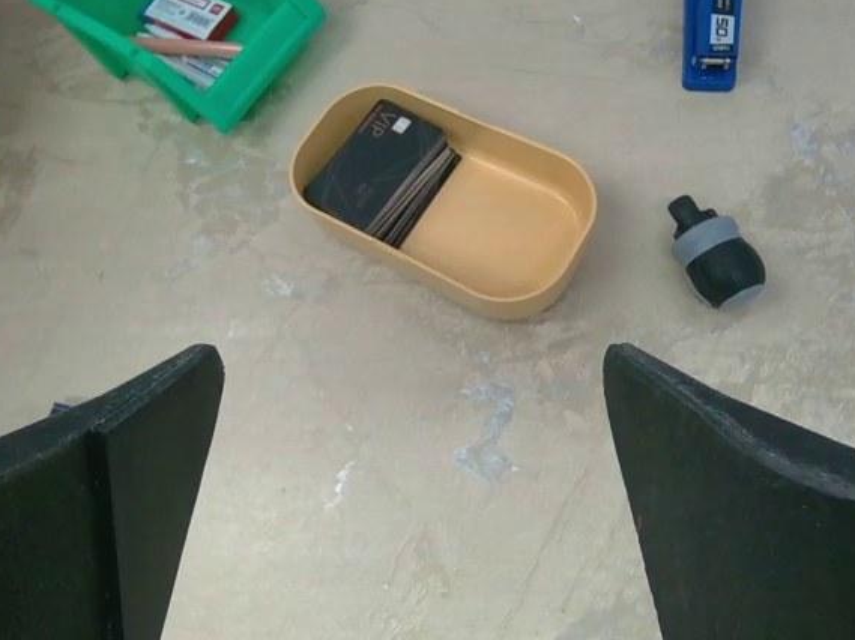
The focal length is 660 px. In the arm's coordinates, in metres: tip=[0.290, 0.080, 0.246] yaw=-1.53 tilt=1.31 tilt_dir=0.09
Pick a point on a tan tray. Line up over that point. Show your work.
Tan tray: pixel (492, 250)
Where the gripper would land: (503, 484)
Error right in the image ~ 0.002 m
Error up in the image ~ 0.140 m
Image right, in the arm's axes = (cos(yaw), sin(yaw)) = (cos(-1.53), sin(-1.53)) = (0.041, -0.999)
Image up, in the arm's axes = (-sin(yaw), cos(yaw)) = (0.999, 0.041)
Move = error right * image right + error up * image up = 0.002 * (0.041, -0.999) + 0.140 * (0.999, 0.041) = (0.140, 0.004) m
Goal = tip + move = (0.290, 0.080) + (0.140, 0.004) = (0.430, 0.084) m
Length of the move = sqrt(0.140**2 + 0.004**2) = 0.140 m
Lined up to begin with (within 0.02 m)? 0.140 >= 0.02, so no
